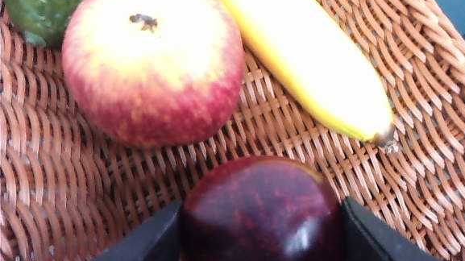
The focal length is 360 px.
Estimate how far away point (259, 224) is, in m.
0.102
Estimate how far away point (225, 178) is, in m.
0.114
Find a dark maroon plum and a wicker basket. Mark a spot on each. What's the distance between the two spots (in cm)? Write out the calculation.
Dark maroon plum: pixel (262, 239), depth ≈ 10.0 cm
Wicker basket: pixel (77, 189), depth ≈ 15.5 cm
Offset across the image ≈ 7.8 cm
Depth offset = 15.5 − 10.0 = 5.5 cm
Distance = √(offset across the image² + depth offset²) = √(7.8² + 5.5²) = 9.5 cm
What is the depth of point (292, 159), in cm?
12.2
